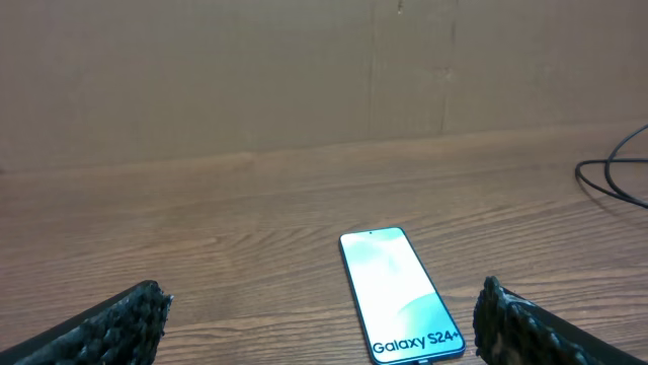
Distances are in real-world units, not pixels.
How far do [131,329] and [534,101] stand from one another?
756 millimetres

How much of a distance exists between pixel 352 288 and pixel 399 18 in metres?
0.46

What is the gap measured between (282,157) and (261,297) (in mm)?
311

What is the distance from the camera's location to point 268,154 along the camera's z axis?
59.9 cm

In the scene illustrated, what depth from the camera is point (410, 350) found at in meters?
0.25

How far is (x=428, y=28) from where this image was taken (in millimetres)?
561

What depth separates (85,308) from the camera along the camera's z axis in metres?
0.31

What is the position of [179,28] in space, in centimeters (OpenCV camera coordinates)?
(-22.8, -24.2, 51.3)

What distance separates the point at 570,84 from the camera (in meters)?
0.64

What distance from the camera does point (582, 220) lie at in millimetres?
392

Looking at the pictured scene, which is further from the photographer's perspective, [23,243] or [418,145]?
[418,145]

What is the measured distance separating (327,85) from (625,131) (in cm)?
57.5

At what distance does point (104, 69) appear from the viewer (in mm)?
526

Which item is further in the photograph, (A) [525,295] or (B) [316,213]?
(B) [316,213]

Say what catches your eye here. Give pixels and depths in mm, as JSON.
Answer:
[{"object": "brown cardboard wall", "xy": [303, 70], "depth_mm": 567}]

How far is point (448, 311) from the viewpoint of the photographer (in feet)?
0.91

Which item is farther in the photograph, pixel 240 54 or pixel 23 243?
pixel 240 54

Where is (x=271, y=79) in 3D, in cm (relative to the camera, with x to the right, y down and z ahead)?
(-9.2, -17.8, 56.7)
